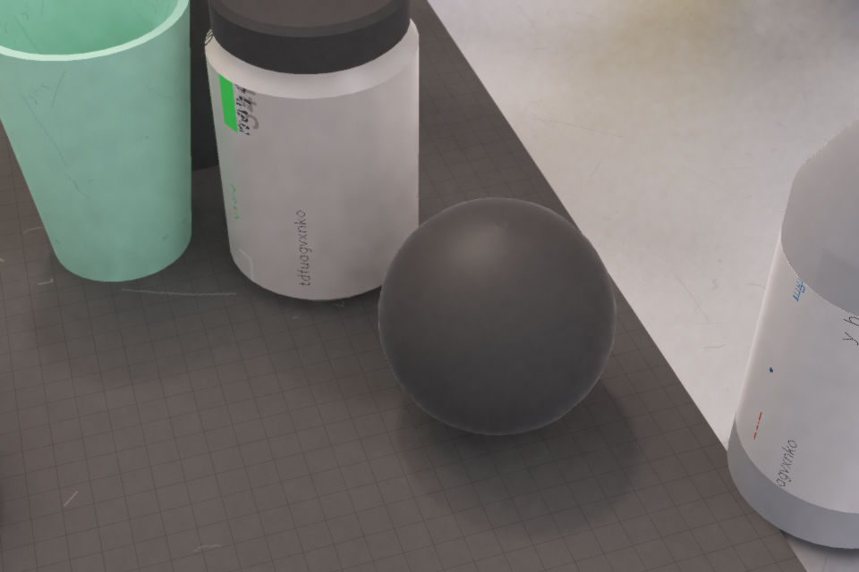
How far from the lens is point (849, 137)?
29.0 cm

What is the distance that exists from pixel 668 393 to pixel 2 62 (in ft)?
0.706

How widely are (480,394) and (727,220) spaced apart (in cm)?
15.6

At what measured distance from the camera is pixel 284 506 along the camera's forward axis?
35.0 cm

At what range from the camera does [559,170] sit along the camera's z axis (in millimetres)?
470

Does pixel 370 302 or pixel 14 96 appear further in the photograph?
pixel 370 302

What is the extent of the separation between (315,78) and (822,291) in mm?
148

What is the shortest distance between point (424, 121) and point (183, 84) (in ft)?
0.410

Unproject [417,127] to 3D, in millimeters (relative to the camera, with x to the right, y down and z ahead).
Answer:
(-4, -49, 392)

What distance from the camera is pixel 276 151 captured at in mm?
367

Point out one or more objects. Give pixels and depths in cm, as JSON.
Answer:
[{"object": "ball", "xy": [497, 316], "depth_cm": 32.5}]

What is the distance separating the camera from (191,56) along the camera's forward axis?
1.424ft

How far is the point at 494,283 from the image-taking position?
0.326 meters

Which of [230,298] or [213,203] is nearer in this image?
[230,298]

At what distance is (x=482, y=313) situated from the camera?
325 millimetres

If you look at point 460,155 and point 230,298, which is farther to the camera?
point 460,155

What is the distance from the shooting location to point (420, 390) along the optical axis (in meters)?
0.342

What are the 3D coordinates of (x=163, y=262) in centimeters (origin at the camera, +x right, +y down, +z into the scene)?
(-8.8, -0.8, 42.1)
